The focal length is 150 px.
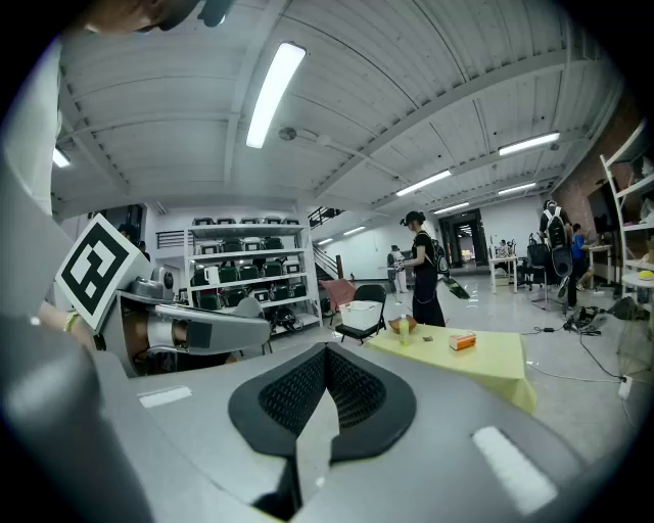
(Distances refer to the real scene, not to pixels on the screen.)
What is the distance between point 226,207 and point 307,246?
1.769m

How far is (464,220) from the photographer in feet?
15.593

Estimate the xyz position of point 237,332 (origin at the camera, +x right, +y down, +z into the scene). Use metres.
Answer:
(-0.075, 0.055, 0.113)

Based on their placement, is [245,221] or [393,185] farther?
[393,185]

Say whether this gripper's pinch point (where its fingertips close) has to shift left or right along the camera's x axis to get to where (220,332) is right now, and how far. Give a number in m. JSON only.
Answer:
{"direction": "left", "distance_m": 0.077}

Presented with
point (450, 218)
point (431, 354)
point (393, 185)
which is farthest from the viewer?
point (450, 218)

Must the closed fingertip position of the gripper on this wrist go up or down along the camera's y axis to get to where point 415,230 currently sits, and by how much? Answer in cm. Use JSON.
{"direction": "up", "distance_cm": 48.0}

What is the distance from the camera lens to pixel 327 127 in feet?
5.369

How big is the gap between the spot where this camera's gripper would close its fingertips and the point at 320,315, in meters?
2.702

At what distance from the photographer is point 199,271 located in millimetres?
1814

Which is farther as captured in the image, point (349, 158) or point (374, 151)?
point (349, 158)

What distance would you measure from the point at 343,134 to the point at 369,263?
4413mm

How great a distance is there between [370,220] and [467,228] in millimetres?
4062

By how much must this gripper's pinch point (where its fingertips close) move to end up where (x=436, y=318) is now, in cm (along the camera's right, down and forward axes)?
(123.1, 52.6, 136.9)

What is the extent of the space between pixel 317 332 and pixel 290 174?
2.881 m

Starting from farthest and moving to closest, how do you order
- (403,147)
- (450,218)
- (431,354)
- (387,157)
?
1. (450,218)
2. (387,157)
3. (403,147)
4. (431,354)

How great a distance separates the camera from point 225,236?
233.0 centimetres

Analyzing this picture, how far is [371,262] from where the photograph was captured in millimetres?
5560

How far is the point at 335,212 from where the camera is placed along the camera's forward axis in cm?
567.3

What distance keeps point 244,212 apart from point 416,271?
3109 mm

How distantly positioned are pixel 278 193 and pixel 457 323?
3.841 metres

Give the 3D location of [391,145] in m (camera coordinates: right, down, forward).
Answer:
(1.044, -1.970, 2.026)

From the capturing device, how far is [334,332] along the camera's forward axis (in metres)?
2.375

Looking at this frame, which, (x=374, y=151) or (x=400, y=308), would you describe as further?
(x=400, y=308)

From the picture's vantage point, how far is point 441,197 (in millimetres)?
4141

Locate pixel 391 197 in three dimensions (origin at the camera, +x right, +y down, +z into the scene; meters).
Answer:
(1.795, -1.930, 3.928)

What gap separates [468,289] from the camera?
10.010ft
